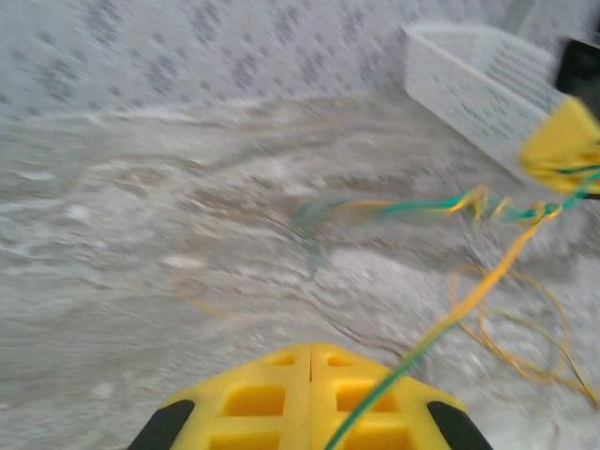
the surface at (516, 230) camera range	44.1cm
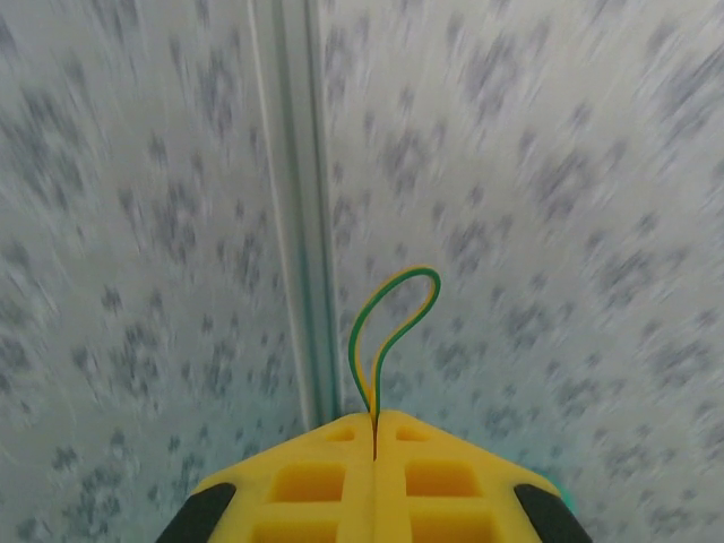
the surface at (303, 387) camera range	49.2cm
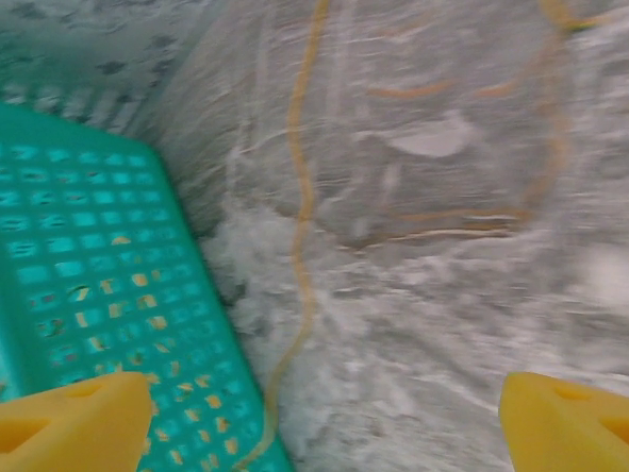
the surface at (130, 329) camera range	16.9cm
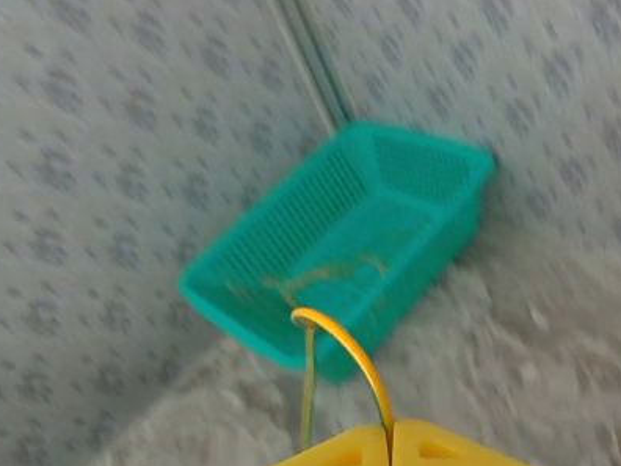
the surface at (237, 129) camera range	82.3cm
